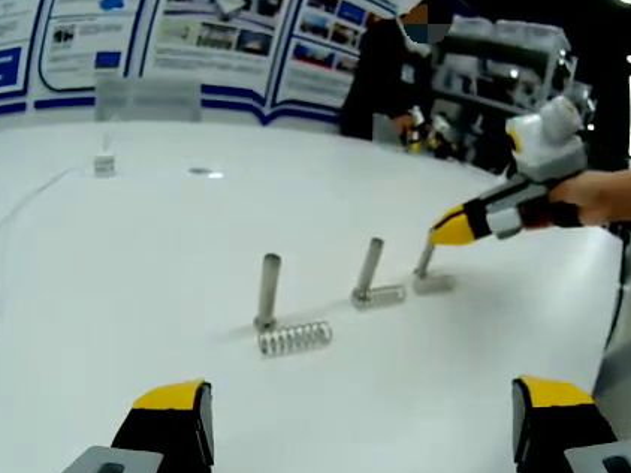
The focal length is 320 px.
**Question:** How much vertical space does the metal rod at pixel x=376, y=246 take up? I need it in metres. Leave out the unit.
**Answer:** 0.056

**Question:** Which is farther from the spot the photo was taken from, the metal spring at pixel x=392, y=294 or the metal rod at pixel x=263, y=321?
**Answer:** metal spring

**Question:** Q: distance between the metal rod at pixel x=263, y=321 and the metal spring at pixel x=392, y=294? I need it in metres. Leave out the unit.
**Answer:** 0.127

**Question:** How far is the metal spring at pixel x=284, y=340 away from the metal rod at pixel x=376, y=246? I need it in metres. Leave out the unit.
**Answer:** 0.110

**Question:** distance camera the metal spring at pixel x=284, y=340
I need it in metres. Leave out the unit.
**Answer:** 0.205

